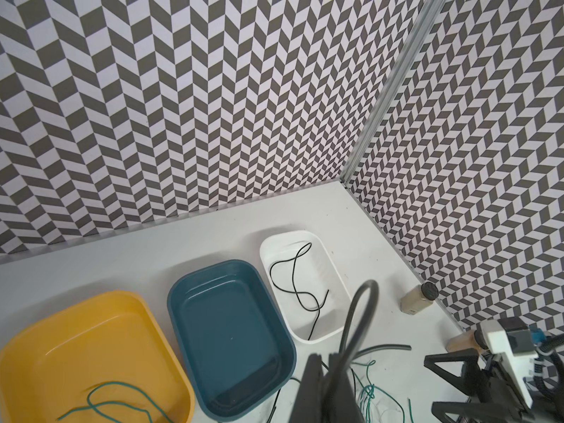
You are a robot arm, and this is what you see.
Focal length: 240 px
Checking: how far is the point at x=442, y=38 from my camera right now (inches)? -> 22.1 in
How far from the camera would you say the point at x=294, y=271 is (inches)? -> 23.7 in
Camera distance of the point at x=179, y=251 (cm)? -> 57.8 cm
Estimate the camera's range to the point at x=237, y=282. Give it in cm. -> 54.6 cm
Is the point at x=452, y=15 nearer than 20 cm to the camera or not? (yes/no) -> no
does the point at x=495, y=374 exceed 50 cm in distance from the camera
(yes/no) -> no
